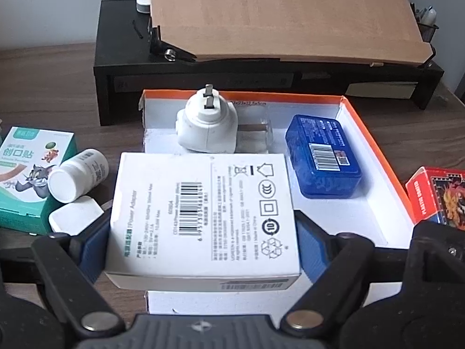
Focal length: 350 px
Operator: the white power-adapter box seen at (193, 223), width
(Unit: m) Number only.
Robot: 0.072
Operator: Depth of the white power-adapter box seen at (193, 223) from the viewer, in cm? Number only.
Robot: 13.0
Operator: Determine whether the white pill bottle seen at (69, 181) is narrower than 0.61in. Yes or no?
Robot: no
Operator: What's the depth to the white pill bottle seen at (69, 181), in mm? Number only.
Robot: 253
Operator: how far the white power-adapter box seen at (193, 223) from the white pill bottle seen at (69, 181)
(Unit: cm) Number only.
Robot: 15.8
